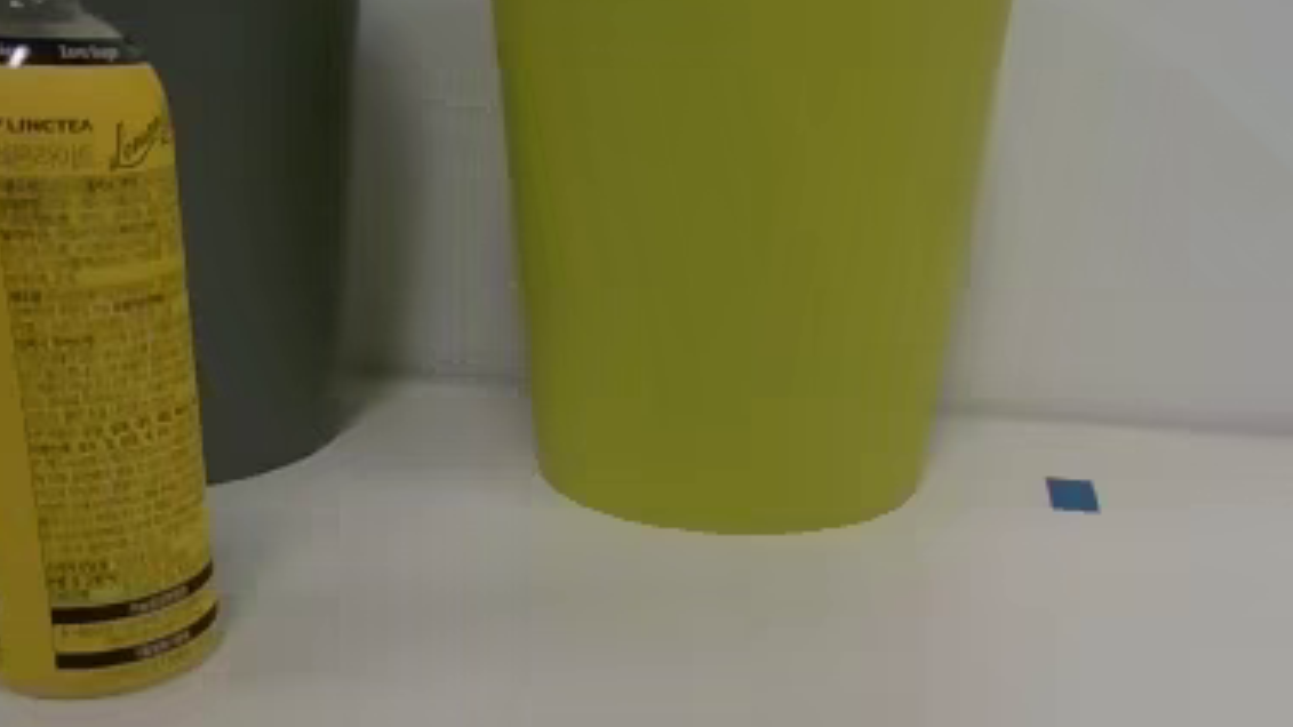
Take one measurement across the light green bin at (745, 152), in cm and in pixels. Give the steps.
Actual span ≈ 16.5 cm
Edge pixels: (512, 183), (972, 183)
Apparent span = 972 − 512 = 460 px
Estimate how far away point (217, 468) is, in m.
0.520
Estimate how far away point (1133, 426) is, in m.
0.636
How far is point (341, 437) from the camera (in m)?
0.581
